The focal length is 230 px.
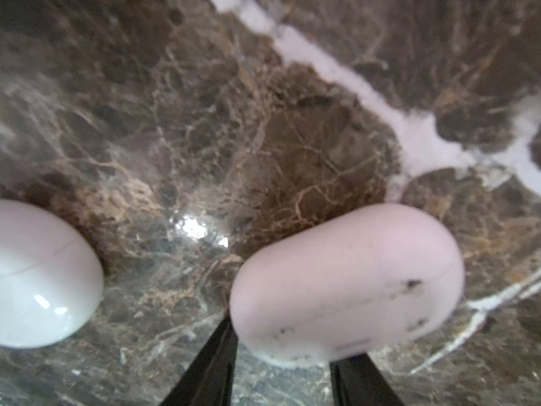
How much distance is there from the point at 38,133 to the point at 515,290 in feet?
0.535

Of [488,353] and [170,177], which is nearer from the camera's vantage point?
[170,177]

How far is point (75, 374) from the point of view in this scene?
4.82 inches

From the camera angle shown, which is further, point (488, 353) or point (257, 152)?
point (488, 353)

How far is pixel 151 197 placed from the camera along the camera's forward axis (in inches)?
2.93

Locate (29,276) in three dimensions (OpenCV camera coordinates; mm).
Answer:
(-67, 19, 67)

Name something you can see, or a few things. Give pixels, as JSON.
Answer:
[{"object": "white case", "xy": [347, 281]}]

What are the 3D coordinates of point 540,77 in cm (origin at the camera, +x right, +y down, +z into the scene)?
(6.5, -2.8, 5.1)

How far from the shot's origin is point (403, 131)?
59 millimetres

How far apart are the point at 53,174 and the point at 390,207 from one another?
102mm

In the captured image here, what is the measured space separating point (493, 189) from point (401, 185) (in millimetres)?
27

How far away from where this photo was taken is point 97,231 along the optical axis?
82 mm

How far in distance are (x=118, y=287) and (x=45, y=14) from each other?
0.081 meters

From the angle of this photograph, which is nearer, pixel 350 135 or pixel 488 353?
pixel 350 135

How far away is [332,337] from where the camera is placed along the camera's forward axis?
0.063 metres

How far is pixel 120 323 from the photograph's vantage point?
0.334ft

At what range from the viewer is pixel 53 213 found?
0.080 meters

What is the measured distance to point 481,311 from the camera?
8.3 cm
